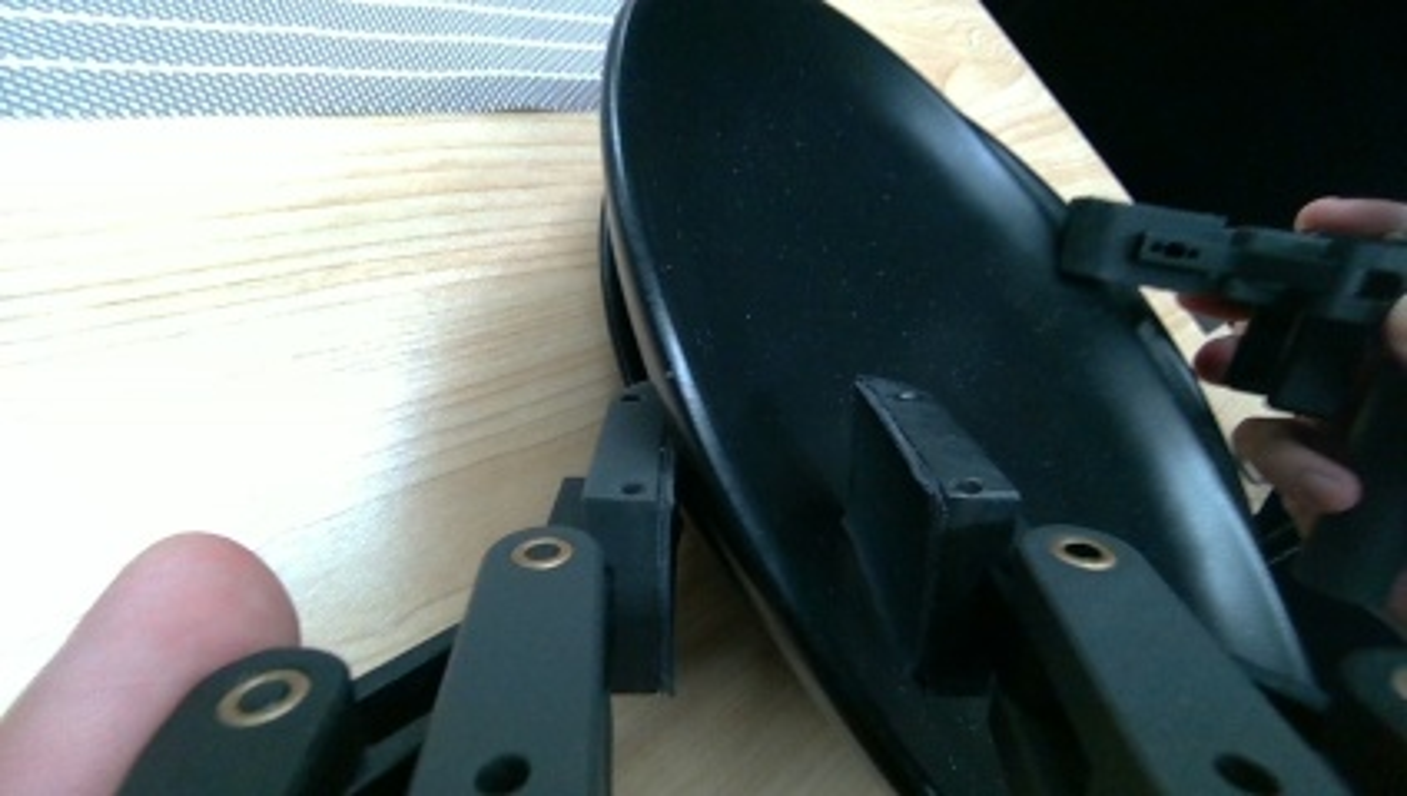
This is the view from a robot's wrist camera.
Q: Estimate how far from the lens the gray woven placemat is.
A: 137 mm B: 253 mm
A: A: 137 mm
